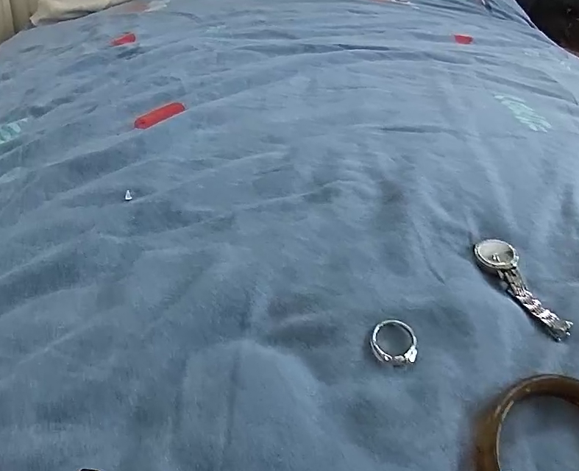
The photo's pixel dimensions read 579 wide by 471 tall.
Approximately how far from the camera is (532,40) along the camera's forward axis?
83.9cm

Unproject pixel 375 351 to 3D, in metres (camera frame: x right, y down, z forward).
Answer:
(0.035, 0.047, 0.178)

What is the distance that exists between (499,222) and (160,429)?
0.699 ft

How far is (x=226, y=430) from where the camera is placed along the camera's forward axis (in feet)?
0.497

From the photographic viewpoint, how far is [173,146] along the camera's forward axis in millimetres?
315

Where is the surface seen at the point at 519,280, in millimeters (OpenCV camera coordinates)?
(117, 18, 211)

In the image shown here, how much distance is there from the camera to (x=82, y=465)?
5.41 inches

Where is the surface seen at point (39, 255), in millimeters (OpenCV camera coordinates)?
(-138, 4, 225)

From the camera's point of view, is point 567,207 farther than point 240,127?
No

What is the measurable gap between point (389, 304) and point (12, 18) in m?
1.970

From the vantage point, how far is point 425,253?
224mm

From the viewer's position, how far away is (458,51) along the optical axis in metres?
0.591

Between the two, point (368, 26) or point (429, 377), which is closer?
point (429, 377)

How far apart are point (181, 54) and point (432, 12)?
2.049ft

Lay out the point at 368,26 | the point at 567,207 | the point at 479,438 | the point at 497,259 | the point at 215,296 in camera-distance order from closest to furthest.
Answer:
the point at 479,438, the point at 215,296, the point at 497,259, the point at 567,207, the point at 368,26

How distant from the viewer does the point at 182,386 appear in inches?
6.49

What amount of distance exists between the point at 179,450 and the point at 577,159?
0.385 meters

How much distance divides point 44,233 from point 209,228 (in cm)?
10.1

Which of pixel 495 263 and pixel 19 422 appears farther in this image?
pixel 495 263

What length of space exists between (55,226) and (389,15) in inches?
29.56

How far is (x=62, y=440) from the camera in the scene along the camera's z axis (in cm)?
14.4

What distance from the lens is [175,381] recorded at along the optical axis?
16.6 centimetres

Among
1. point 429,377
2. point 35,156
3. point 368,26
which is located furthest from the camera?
point 368,26
